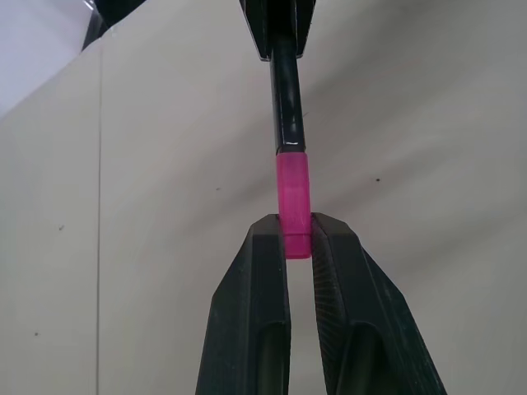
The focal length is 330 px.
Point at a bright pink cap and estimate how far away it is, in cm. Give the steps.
Pixel: (294, 192)
Edge pixels: (291, 152), (296, 258)
Size in pixels = sqrt((296 - 291)**2 + (258 - 152)**2) = 106 px
Real size ~ 3.3 cm
Depth = focal length * real size / size in pixels = 330 * 3.3 / 106 = 10.3 cm
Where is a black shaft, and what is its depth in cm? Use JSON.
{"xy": [286, 99], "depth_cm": 10.9}
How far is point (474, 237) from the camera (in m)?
0.15
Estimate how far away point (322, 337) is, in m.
0.08
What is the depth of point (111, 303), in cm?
24.3
